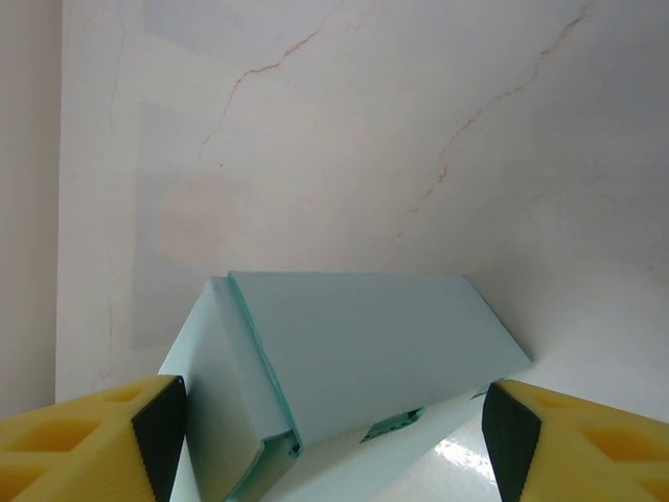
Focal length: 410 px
> In three-dimensional space, how far apart are point (x=365, y=207) and point (x=527, y=76) (metres)? Leave out the unit.
0.082
> Could you estimate how far point (x=609, y=305) is from the camera (metres)? Leave out the unit.
0.125
> From the camera, how far is point (x=45, y=306) (metres)? Leave out the unit.
0.575
> If I'm looking through this camera, how far away is point (x=285, y=81) (metres)? Leave out the unit.
0.226
